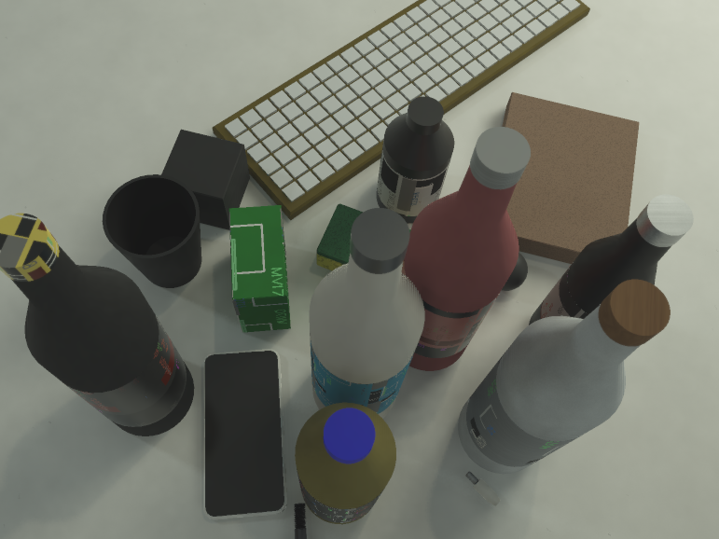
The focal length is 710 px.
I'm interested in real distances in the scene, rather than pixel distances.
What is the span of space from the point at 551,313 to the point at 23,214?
0.416 meters

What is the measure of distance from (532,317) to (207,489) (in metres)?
0.326

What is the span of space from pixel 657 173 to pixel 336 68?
356 mm

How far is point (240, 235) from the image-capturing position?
60.1 centimetres

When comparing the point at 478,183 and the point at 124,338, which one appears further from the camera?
the point at 124,338

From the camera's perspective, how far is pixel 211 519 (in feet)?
1.918

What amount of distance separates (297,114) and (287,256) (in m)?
0.155

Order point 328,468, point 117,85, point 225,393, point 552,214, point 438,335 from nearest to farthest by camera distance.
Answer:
point 328,468 < point 438,335 < point 225,393 < point 552,214 < point 117,85

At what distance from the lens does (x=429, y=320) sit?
0.533 m

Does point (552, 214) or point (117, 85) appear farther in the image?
point (117, 85)

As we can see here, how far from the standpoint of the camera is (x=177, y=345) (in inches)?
25.33

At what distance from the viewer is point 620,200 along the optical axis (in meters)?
0.697

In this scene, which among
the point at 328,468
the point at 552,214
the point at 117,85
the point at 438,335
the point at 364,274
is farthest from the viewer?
the point at 117,85

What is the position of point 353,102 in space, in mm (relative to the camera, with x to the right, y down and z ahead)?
(-6, -174, 742)

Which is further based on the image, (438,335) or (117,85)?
(117,85)

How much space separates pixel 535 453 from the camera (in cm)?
51.7

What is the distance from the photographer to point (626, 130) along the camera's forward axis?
0.732 meters

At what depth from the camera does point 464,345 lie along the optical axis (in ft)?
1.978

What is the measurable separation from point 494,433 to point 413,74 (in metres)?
0.408

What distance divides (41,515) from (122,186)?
277 mm

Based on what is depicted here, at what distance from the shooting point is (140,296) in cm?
46.0

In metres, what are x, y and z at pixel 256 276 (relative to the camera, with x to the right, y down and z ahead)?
(-0.084, 0.006, 0.586)

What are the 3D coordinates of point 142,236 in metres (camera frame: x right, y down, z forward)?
(-0.201, -0.031, 0.658)
